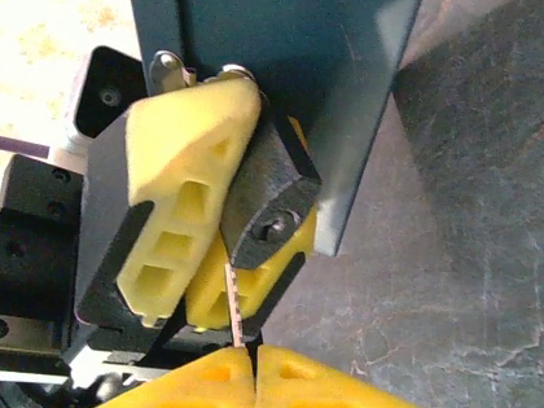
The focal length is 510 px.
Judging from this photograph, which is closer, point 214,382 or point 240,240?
point 214,382

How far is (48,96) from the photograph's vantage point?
675 millimetres

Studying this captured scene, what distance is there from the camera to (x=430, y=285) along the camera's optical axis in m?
0.205

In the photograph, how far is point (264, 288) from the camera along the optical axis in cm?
14.9

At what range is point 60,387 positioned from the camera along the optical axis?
0.175 meters

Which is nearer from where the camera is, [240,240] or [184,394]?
[184,394]

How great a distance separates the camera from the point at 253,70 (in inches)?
5.34

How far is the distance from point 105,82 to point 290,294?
19.4cm

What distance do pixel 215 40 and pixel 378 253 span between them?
0.148 metres

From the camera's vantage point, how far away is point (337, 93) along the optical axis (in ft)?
0.425

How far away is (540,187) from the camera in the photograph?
0.539 ft

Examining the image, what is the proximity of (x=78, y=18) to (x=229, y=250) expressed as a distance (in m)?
0.673

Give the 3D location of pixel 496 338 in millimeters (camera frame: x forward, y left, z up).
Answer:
(166, -72, -43)

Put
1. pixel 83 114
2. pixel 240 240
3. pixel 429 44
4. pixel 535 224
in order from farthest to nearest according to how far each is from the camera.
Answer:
pixel 429 44 → pixel 83 114 → pixel 535 224 → pixel 240 240

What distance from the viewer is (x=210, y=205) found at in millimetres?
125

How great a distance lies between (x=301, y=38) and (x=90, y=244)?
76 mm

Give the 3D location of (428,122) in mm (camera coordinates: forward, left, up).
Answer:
(236, -72, 38)
